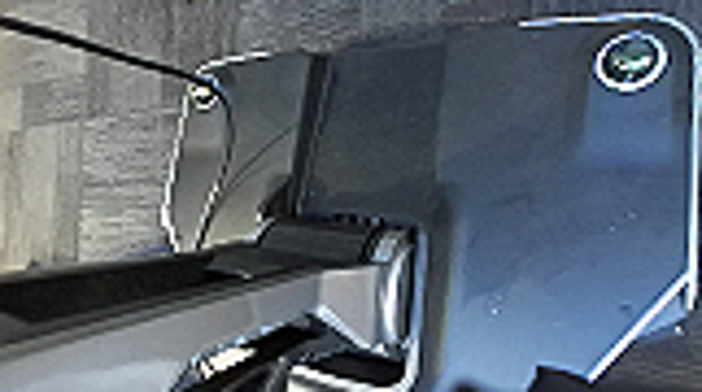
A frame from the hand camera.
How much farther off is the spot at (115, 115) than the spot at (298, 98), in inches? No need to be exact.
23 inches

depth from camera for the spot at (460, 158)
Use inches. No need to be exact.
16 inches

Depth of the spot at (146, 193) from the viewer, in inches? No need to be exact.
40 inches

